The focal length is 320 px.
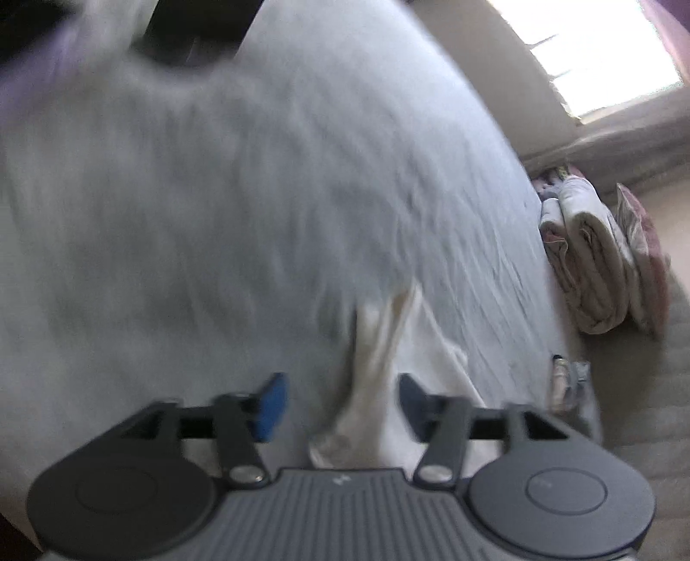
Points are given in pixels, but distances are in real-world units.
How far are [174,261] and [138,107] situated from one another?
112 millimetres

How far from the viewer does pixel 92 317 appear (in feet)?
0.371

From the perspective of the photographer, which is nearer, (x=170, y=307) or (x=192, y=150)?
(x=170, y=307)

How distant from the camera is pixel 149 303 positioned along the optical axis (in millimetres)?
135

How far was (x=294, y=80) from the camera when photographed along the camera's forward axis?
26.1cm

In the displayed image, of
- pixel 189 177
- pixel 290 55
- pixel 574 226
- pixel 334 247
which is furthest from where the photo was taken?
pixel 574 226

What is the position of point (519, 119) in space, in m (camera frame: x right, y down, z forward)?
(1.276, -1.301, 1.772)

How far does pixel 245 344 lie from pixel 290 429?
0.054 meters

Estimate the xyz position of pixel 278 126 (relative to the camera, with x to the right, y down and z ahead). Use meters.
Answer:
(-0.050, -0.140, 0.228)

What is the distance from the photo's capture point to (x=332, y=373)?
0.200m

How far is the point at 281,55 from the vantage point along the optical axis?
0.259m

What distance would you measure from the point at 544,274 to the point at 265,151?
0.853m

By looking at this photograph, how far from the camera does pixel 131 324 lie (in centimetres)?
12.6

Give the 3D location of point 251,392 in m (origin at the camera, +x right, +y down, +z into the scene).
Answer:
(-0.047, 0.047, 0.160)

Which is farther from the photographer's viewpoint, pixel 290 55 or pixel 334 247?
pixel 290 55

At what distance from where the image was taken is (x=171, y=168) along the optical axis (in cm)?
15.8

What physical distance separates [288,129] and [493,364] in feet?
1.163

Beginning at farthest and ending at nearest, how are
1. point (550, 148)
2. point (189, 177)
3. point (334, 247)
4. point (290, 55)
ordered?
point (550, 148), point (290, 55), point (334, 247), point (189, 177)

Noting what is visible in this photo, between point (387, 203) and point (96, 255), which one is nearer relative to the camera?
point (96, 255)

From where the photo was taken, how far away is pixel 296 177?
0.741 feet

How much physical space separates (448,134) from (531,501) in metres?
0.633

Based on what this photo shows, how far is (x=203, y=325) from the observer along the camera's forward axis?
5.99 inches

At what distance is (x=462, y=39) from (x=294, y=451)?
254.5 cm
